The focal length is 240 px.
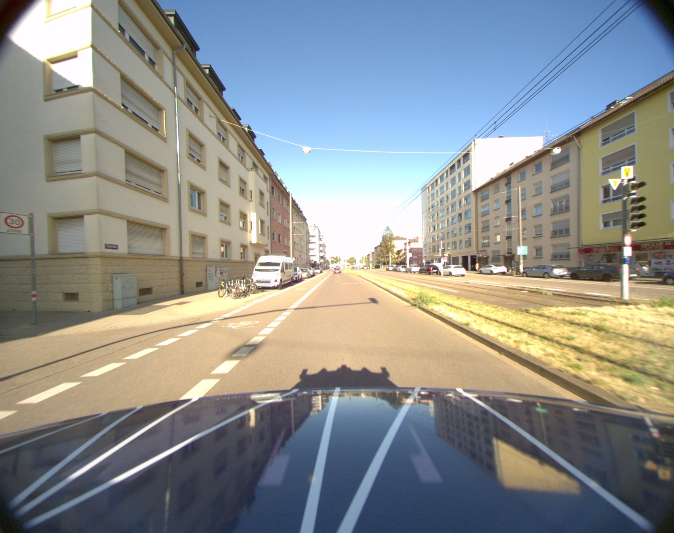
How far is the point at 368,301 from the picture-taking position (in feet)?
36.7

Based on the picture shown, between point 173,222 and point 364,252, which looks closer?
point 173,222

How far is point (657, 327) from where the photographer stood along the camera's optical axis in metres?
5.58

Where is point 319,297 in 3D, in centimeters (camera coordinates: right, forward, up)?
(-99, 1247, -150)

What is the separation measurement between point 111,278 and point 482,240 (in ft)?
161

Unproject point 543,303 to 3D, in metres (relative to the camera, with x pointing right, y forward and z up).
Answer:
(8.05, 9.29, -1.36)

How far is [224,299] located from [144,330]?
533 centimetres

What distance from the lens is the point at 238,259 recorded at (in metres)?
20.9

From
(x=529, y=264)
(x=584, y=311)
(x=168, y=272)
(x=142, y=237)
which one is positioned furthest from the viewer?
(x=529, y=264)

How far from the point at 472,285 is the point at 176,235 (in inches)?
764

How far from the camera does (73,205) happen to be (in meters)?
8.94

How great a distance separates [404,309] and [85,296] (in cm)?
1209

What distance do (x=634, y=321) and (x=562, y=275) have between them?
22.5m

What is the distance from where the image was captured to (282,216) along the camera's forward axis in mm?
37492

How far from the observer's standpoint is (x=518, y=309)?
8218 mm

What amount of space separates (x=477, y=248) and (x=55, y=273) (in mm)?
51373

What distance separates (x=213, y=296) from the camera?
13352mm

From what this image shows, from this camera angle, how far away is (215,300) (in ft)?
39.9

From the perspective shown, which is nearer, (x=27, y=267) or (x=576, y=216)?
(x=27, y=267)

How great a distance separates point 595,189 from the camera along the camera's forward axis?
23.9m

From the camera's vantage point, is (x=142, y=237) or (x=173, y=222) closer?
(x=142, y=237)

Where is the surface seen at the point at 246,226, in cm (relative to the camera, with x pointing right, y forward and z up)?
(-893, 2311, 412)

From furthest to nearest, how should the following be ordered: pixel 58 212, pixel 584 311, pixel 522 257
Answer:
1. pixel 522 257
2. pixel 58 212
3. pixel 584 311
